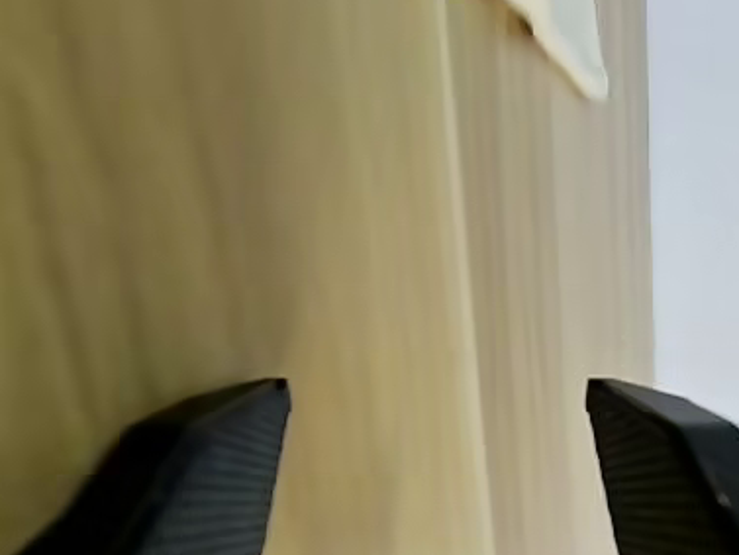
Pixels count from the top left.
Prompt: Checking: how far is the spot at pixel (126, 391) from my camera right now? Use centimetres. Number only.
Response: 8.1

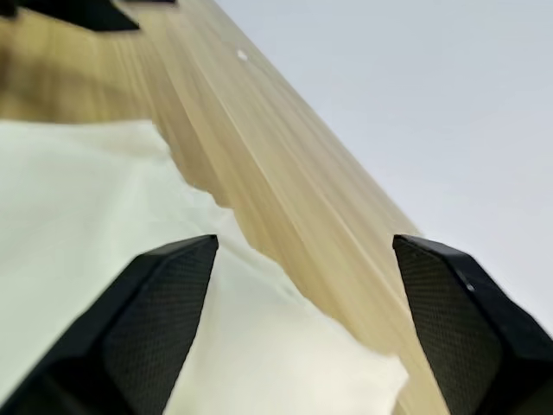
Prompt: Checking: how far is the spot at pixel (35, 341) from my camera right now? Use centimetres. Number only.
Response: 14.2

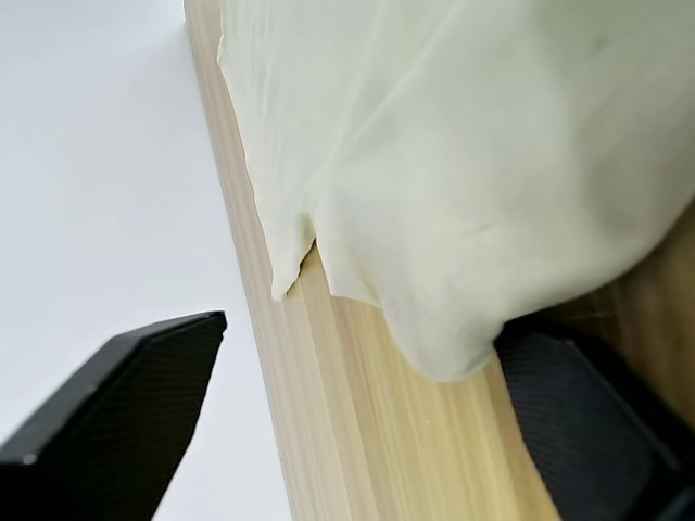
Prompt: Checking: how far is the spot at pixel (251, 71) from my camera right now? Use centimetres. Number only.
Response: 28.9

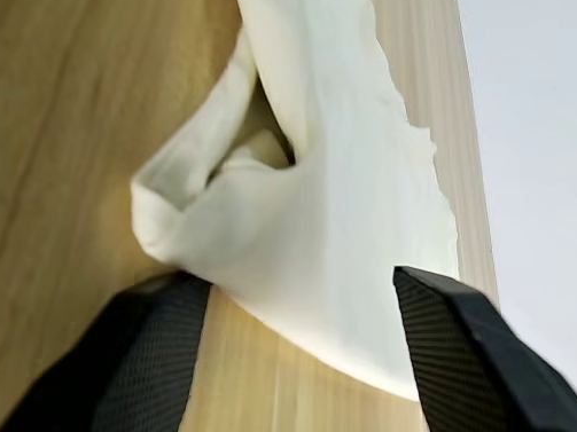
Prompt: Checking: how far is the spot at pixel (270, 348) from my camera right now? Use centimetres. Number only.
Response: 12.0

